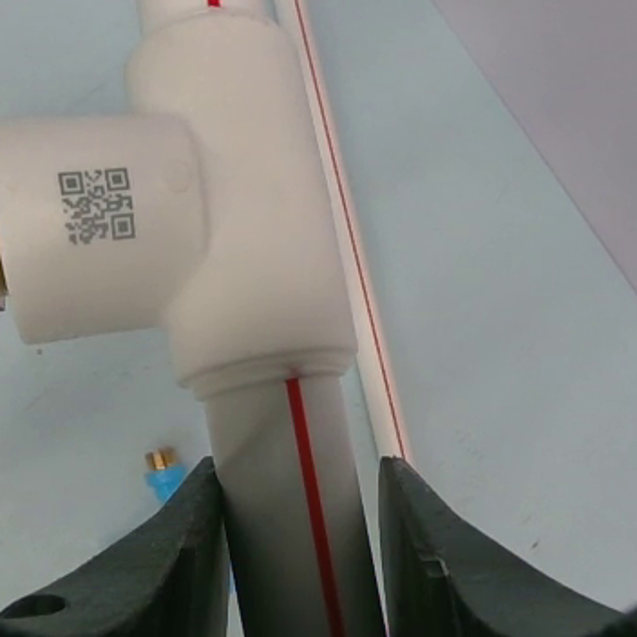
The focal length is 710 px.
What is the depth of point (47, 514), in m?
0.464
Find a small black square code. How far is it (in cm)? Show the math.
Position in the image: (95, 194)
Edges: (61, 209), (133, 201)
Size in the image = sqrt((133 - 61)^2 + (209 - 201)^2) = 72 px
Physical size ≈ 1.1 cm
Distance = focal length * physical size / size in the image = 710 * 1.1 / 72 = 10.8 cm
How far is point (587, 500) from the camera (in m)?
0.603
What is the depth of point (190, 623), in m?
0.091
